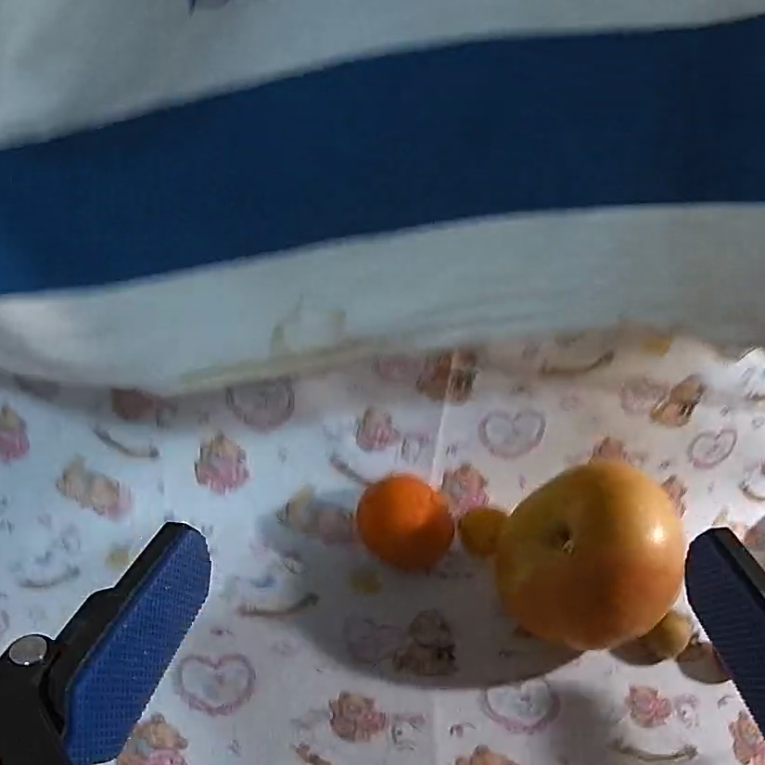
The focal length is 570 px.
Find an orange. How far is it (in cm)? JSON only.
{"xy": [401, 521], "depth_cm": 26.3}
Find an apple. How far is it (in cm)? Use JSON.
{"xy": [592, 550], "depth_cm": 20.9}
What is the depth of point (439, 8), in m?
0.166
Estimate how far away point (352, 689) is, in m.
0.213
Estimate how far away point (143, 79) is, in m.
0.160
